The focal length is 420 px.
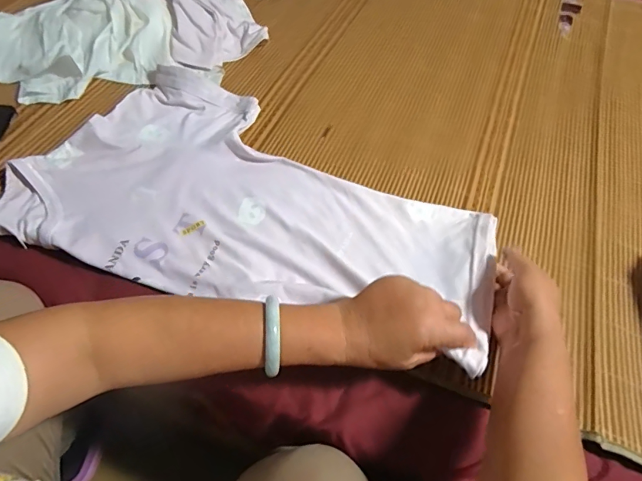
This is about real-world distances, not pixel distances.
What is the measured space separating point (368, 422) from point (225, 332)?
0.612 ft

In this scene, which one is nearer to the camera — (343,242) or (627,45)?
(343,242)

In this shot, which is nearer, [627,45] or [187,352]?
[187,352]

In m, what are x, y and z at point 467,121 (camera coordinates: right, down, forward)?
(0.247, -0.202, 0.726)

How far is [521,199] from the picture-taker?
64.1cm

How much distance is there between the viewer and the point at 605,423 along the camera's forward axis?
43.6 centimetres

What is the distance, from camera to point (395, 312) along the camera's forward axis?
1.272 feet

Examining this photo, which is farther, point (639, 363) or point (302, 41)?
point (302, 41)

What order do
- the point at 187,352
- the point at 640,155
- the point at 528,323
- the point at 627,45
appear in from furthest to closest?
the point at 627,45
the point at 640,155
the point at 528,323
the point at 187,352

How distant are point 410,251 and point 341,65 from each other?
0.407m

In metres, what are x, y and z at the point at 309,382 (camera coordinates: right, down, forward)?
(-0.013, 0.155, 0.464)

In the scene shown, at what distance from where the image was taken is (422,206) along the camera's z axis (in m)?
0.595

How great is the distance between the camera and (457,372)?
18.27 inches

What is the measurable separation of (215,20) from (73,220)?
42.2cm

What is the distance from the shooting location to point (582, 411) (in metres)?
0.432

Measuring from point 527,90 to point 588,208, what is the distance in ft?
0.877

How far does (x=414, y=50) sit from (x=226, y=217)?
0.529 meters

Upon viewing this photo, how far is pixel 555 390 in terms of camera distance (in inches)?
14.00

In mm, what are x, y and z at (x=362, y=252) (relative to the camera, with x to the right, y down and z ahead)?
(53, 15, 542)

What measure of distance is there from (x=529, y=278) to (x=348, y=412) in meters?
0.234

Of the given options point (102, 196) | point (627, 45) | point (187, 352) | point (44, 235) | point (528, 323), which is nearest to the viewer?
point (187, 352)

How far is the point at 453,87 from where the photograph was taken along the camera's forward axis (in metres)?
0.768

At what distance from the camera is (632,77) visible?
2.662ft
